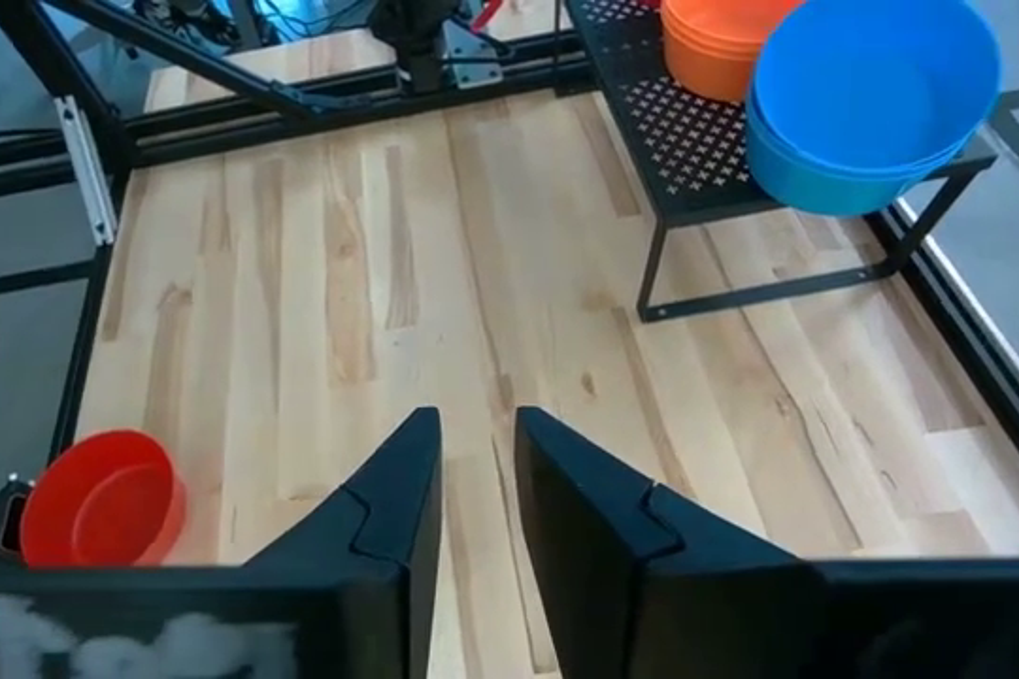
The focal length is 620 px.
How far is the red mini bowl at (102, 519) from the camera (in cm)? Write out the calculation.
Physical span ≈ 12.0 cm
Opposite edges: (29, 498), (183, 498)
Span in pixels = 183 - 29 = 154 px
Depth = focal length · physical span / span in pixels = 620 · 12.0 / 154 = 48.3 cm
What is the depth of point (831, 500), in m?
0.427
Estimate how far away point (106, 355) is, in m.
0.579
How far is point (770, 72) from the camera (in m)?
0.391
